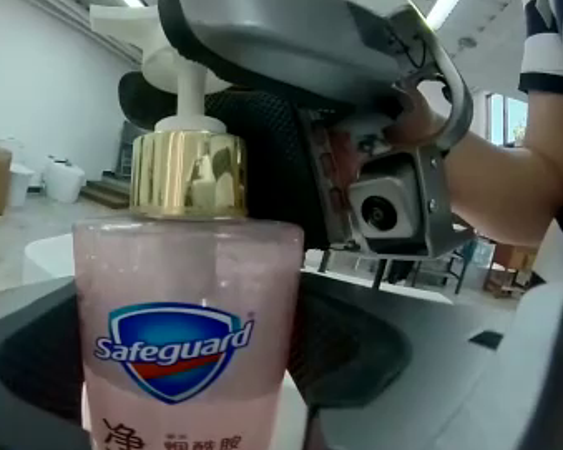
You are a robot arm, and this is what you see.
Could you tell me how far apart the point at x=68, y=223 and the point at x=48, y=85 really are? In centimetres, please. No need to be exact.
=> It comes to 192 centimeters.
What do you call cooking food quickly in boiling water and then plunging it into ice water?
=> Blanching
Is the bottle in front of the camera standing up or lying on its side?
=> The bottle is standing upright.
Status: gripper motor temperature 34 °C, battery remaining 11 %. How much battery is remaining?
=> 11 %
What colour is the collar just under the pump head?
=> The collar is a shiny gold colour.
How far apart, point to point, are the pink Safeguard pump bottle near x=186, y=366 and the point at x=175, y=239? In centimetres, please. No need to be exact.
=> Just about 5 centimeters.
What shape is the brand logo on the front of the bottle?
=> The logo is shaped like a shield.
